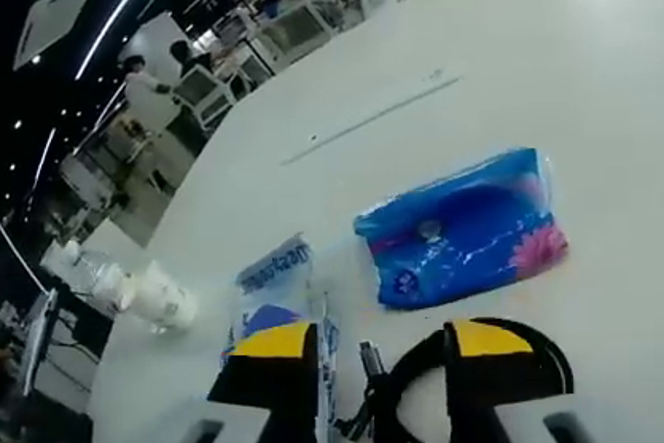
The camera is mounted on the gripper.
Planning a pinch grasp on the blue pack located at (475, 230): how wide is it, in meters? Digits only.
0.078
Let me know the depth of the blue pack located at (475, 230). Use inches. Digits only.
8.3
